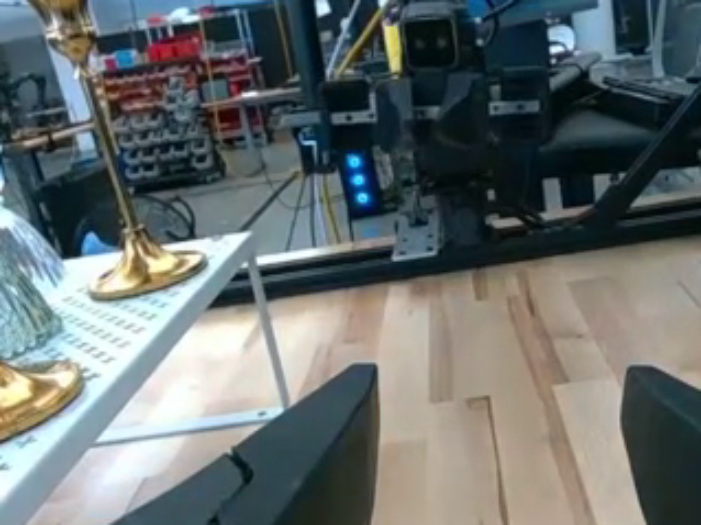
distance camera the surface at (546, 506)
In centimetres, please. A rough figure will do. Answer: 39cm
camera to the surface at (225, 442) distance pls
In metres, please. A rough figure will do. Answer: 0.53m
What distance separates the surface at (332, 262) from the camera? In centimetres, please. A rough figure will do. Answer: 86cm
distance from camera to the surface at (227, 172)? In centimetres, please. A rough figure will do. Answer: 436cm
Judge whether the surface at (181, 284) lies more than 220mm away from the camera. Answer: Yes
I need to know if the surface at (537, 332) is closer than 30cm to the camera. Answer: No
